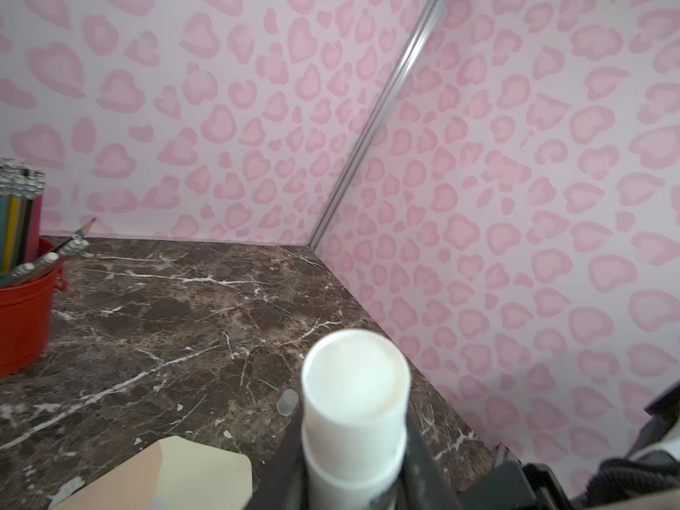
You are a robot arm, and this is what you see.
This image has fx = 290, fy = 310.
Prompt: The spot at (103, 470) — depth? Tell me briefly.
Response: The depth is 0.291 metres.

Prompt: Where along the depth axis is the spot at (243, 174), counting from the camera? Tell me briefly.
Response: The spot at (243, 174) sits about 0.682 metres away.

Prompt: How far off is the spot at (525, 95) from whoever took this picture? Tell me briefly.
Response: The spot at (525, 95) sits about 0.626 metres away.

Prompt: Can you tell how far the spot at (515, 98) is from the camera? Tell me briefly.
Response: Roughly 0.639 metres.

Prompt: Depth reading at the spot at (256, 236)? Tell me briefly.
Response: Estimated at 0.807 metres.

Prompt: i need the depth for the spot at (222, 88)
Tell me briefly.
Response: It's 0.555 metres away.

